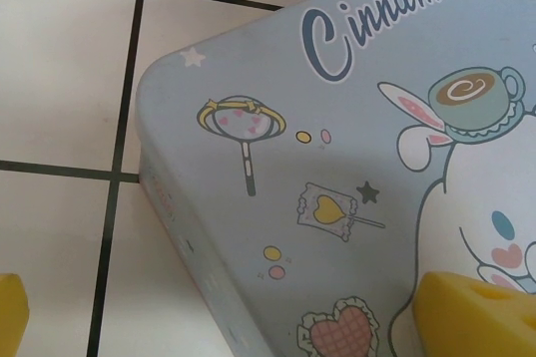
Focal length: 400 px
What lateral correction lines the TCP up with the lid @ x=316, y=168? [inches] 0.9 in to the right, more or less.
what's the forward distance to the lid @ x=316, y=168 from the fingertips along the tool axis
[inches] 0.7 in or so.
